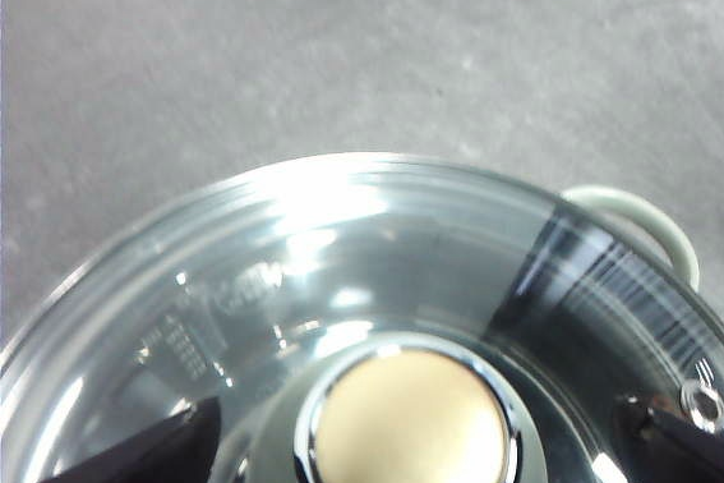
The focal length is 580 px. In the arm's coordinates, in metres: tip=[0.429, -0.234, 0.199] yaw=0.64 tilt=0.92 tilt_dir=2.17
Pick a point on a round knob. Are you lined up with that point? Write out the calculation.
Round knob: at (411, 449)
Where the gripper would land, going straight down: (417, 413)
Error right in the image ≈ -0.002 m
Error up in the image ≈ -0.011 m
Image right, in the arm's axes = (cos(yaw), sin(yaw)) = (cos(0.64), sin(0.64)) = (0.802, 0.597)
Image up, in the arm's axes = (-sin(yaw), cos(yaw)) = (-0.597, 0.802)
Move = error right · image right + error up · image up = -0.002 · (0.802, 0.597) + (-0.011) · (-0.597, 0.802) = (0.005, -0.010) m
Goal = tip + move = (0.429, -0.234) + (0.005, -0.010) = (0.434, -0.244) m
Length of the move = √(0.005² + (-0.010)²) = 0.011 m
Lined up (within 0.02 m)? 0.011 < 0.02, so yes
